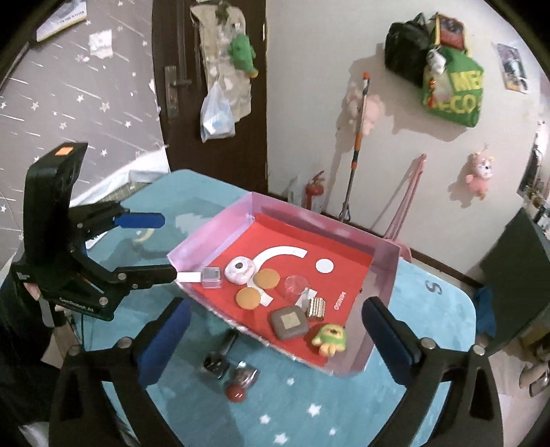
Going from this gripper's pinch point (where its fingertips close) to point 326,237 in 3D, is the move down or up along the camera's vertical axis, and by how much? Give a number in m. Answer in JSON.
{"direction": "up", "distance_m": 0.039}

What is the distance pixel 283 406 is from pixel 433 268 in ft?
5.020

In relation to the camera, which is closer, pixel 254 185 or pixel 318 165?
pixel 318 165

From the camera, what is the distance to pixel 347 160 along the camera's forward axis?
3.986 feet

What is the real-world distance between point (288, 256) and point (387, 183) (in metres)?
1.070

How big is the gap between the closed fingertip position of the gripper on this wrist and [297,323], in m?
0.169

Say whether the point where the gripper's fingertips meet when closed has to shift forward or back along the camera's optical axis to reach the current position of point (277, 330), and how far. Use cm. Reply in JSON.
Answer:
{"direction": "forward", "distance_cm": 14.0}

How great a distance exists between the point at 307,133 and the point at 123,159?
1.093 meters

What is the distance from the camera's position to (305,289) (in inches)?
12.88

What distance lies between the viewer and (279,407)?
0.205 metres

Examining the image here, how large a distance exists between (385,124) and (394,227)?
26.72 inches

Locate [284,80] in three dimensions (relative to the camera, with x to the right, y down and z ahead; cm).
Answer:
(5.8, -101.9, 108.1)

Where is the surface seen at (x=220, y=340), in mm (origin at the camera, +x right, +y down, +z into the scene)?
(-80, 148, 274)

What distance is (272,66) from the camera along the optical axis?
3.432 ft

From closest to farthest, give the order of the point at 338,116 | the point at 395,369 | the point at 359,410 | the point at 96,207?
the point at 395,369, the point at 96,207, the point at 359,410, the point at 338,116

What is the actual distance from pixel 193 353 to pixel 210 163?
1074mm

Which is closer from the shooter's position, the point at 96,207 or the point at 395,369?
the point at 395,369

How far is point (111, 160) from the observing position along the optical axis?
569 mm

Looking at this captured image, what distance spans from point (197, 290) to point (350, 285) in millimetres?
256

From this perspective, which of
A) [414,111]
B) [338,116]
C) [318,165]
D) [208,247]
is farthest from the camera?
[318,165]

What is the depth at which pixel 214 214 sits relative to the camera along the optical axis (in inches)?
19.24

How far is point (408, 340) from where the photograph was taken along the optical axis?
0.066m

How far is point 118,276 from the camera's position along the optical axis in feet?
0.405

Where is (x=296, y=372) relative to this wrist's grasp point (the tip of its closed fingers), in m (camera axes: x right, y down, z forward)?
(0.027, 0.142, 0.112)

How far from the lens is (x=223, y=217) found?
0.387 meters

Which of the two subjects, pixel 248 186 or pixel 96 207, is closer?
pixel 96 207

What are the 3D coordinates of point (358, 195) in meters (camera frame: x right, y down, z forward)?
(0.553, -0.290, 1.316)
